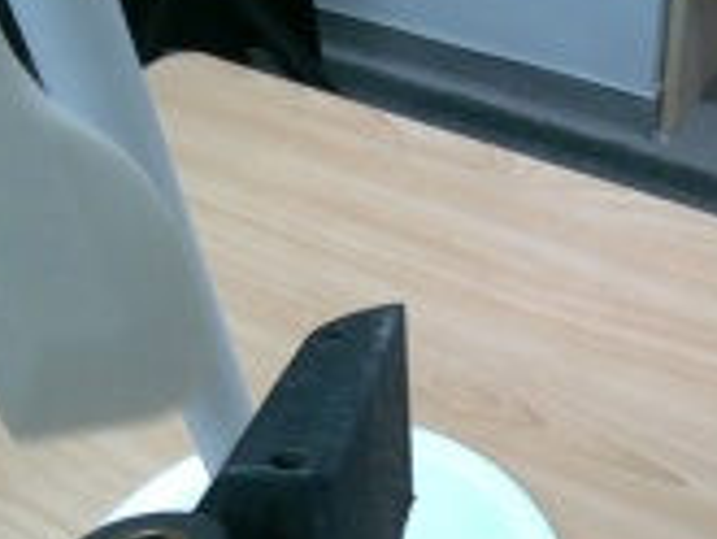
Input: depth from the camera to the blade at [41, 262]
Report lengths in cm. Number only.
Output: 17.2
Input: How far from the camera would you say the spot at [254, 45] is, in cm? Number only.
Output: 171.4
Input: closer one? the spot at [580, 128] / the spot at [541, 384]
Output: spot at [541, 384]
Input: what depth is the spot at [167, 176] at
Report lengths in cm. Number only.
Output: 22.2
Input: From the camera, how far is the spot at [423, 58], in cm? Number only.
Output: 178.5
